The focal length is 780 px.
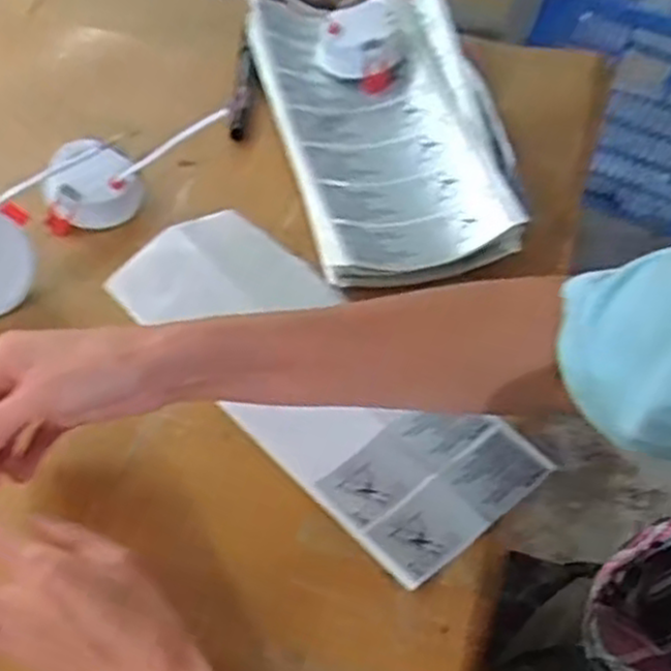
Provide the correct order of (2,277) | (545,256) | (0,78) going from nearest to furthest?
1. (2,277)
2. (545,256)
3. (0,78)

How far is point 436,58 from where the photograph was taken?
0.69m

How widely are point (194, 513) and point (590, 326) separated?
0.23 meters

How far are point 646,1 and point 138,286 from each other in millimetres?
1869

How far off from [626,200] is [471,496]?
4.997 ft

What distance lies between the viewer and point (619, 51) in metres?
1.61

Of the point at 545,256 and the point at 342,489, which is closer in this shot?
the point at 342,489

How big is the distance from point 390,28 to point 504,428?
355 millimetres

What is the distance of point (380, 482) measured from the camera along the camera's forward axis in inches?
18.61

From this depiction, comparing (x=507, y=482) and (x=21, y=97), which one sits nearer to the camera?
(x=507, y=482)

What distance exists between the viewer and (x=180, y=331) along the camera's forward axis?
39.1cm

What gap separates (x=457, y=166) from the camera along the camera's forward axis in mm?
609

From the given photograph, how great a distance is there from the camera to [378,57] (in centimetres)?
67.8

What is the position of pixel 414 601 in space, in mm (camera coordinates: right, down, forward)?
(43, 145, 422)

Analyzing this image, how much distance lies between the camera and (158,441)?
478 mm

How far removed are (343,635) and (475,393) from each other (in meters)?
0.15

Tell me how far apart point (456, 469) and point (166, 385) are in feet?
0.61

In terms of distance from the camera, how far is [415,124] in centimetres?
64.5

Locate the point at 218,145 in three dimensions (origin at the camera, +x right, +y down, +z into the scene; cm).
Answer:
(-9.7, -15.1, 65.1)

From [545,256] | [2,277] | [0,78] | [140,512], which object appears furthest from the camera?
[0,78]

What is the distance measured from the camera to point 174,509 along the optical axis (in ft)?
1.48

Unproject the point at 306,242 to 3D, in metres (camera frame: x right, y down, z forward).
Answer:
(-0.024, -0.067, 0.603)

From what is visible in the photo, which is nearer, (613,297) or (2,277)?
(613,297)
